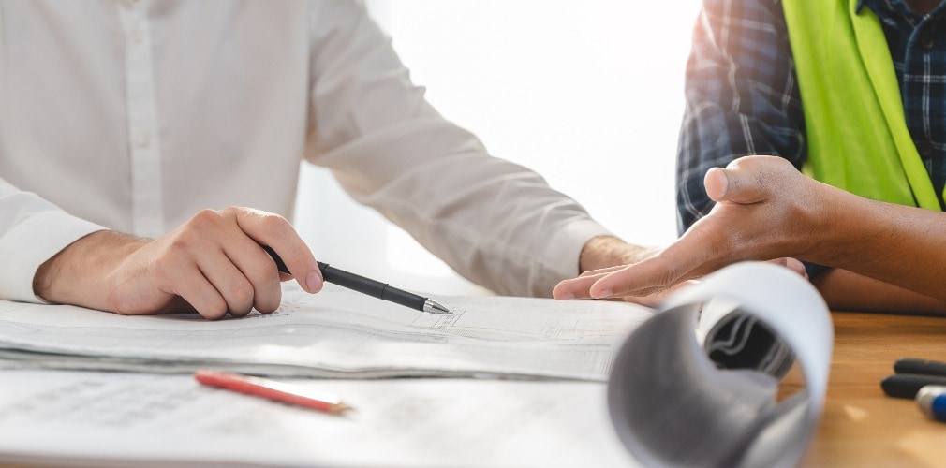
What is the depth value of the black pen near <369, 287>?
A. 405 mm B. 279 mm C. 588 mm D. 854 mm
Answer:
D
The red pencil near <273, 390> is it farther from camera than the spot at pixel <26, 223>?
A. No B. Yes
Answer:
A
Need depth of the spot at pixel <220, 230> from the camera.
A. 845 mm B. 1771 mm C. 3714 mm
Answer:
A
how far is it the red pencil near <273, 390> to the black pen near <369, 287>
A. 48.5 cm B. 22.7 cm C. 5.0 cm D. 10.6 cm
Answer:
B
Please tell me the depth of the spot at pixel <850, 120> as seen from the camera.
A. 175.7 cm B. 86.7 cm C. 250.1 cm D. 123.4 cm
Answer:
D
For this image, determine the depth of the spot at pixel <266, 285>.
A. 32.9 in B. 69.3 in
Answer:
A
